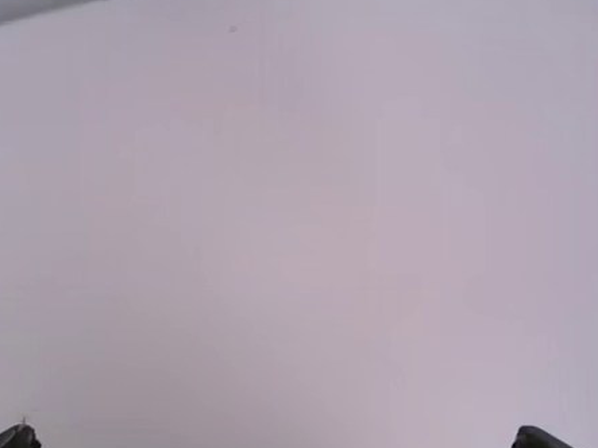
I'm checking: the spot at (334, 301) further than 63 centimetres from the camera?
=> No.
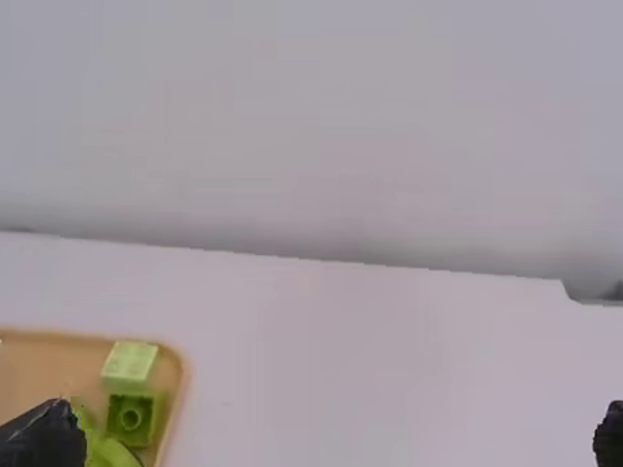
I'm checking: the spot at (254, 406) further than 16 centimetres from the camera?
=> Yes.
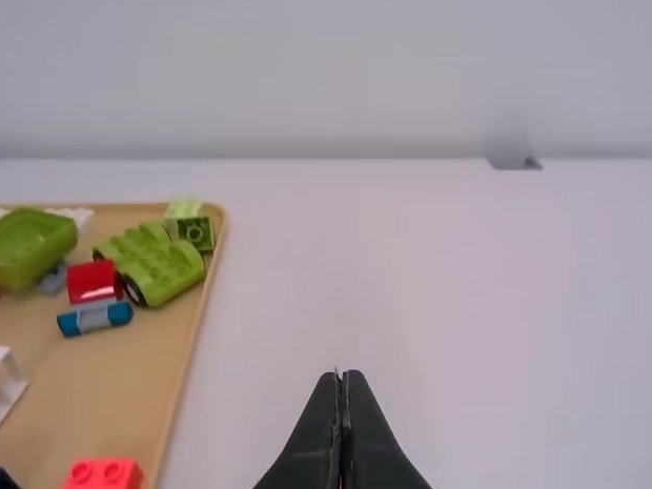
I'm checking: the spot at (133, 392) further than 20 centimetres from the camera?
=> Yes.
